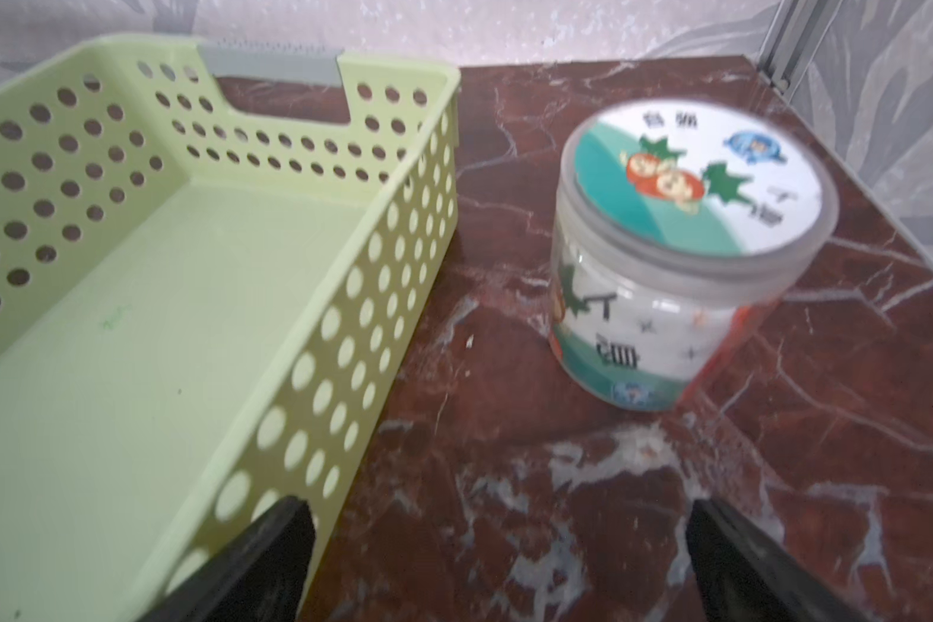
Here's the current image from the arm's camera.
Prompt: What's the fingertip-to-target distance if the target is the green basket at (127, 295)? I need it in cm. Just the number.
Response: 23.6

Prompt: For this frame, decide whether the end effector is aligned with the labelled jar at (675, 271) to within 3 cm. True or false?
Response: False

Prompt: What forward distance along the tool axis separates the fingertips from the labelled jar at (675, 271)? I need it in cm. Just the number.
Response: 3.9

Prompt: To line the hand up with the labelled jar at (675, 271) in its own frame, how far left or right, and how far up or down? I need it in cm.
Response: right by 4.8 and up by 4.1

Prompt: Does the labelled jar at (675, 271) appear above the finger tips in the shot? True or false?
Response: True

